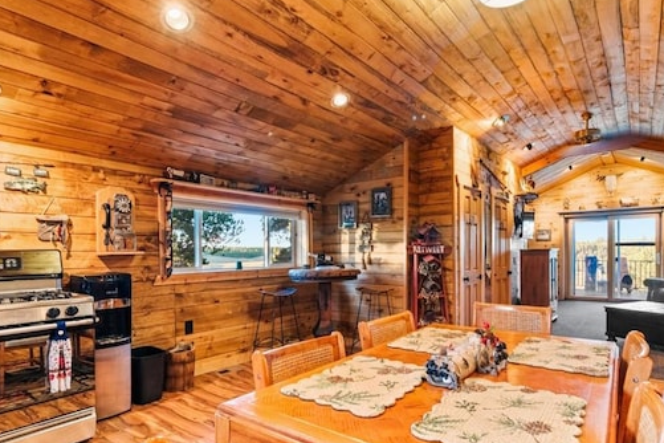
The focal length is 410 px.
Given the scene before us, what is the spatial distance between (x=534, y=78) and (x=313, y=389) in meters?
3.79

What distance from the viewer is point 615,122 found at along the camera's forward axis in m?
5.52

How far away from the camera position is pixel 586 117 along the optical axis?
516 centimetres

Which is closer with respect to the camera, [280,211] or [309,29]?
[309,29]

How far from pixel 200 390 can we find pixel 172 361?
0.35 metres

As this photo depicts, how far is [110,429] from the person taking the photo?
9.48 ft

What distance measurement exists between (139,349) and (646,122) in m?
6.49

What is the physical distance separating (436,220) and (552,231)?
6515mm

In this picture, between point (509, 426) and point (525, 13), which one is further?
point (525, 13)

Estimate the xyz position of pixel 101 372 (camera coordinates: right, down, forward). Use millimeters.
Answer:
(-1674, 1094, 3037)

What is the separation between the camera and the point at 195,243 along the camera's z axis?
4.30 meters

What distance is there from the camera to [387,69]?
3300mm

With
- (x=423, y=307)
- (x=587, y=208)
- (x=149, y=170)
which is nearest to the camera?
(x=149, y=170)

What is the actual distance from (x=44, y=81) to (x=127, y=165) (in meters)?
1.08

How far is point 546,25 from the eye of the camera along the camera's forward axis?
2.97m

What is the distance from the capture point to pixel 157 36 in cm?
245

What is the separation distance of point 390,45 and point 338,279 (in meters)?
2.31

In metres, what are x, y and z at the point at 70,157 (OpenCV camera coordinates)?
(-2.00, -0.49, 3.20)

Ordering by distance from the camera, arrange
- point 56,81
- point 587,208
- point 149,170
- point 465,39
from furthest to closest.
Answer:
point 587,208 → point 149,170 → point 465,39 → point 56,81

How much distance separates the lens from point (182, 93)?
2940 millimetres

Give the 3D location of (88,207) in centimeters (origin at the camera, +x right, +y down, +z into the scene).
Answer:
(-193, -11, 330)

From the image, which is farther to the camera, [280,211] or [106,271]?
[280,211]

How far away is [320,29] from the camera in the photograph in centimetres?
270
